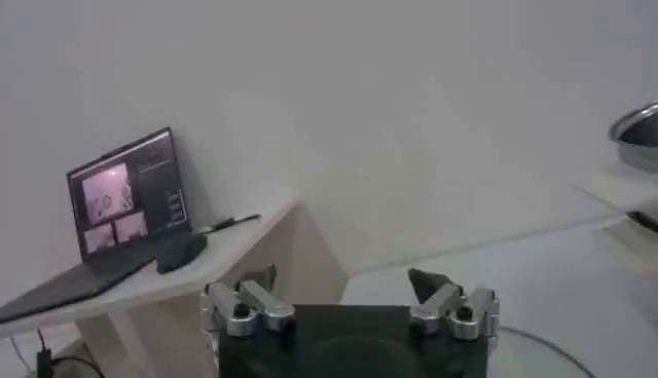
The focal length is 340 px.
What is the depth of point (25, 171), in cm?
98.8
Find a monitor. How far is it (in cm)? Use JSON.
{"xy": [124, 188], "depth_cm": 84.3}
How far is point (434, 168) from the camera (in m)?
0.66
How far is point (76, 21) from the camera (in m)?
0.81
